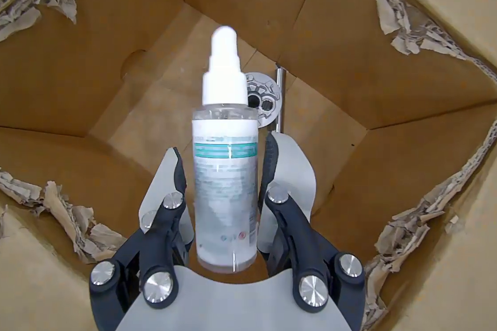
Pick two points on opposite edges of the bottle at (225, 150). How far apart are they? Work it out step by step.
Actual size ≈ 13.4 cm
Edges: (225, 26), (225, 273)
Apparent size = 273 - 26 = 247 px
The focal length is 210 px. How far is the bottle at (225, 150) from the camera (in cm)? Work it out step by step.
Depth = focal length × actual size / apparent size = 210 × 13.4 / 247 = 11.4 cm
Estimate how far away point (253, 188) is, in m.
0.115
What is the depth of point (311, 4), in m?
0.158
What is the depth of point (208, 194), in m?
0.112
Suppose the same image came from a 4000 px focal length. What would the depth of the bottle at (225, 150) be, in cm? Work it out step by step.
Depth = focal length × actual size / apparent size = 4000 × 13.4 / 247 = 217.0 cm
